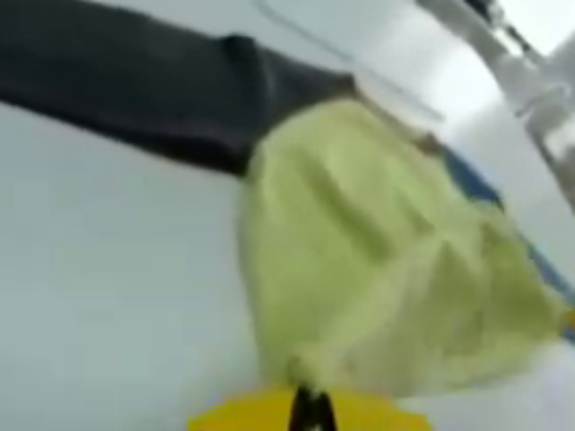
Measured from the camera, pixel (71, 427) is 5.2 inches away.
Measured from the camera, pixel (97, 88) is 9.0 inches away.
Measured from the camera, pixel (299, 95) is 13.7 inches away.
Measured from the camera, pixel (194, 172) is 9.5 inches away.
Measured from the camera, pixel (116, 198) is 7.9 inches away.
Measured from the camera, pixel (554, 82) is 88.4 inches away.
